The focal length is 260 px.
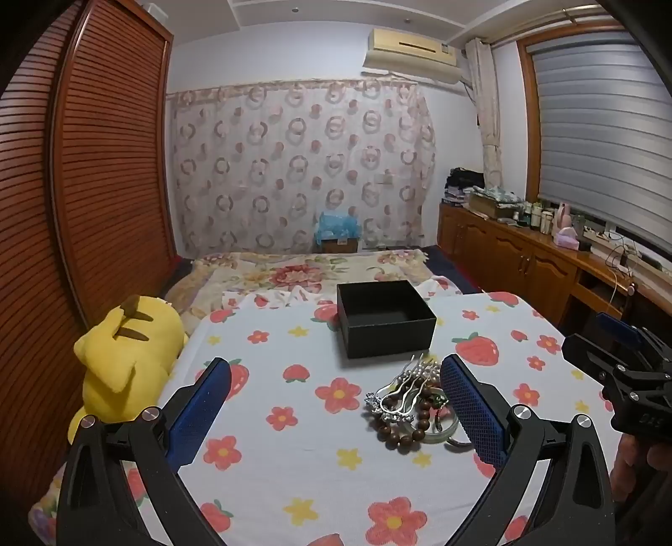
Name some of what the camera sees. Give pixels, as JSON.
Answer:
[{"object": "window blind", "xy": [601, 126]}]

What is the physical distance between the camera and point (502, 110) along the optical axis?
152.0cm

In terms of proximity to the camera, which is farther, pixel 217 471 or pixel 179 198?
pixel 179 198

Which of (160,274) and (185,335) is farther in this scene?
(160,274)

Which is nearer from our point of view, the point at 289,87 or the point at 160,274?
the point at 160,274

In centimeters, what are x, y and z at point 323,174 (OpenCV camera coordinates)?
(-10.6, -93.1, 203.2)

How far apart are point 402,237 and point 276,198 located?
1173 mm

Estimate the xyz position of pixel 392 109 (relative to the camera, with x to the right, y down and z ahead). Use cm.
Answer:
(49.0, -152.3, 181.7)

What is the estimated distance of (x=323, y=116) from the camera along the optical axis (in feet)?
5.928

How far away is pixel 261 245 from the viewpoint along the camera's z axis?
2196 mm

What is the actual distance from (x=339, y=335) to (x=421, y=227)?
7.068 ft

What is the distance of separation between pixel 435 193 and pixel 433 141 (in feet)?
1.651

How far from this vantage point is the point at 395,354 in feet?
1.190

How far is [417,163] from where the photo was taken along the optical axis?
202.6 centimetres

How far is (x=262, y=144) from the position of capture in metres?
1.835

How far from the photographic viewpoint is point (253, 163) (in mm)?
1890

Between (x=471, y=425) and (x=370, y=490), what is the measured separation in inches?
7.00

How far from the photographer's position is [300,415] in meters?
0.270
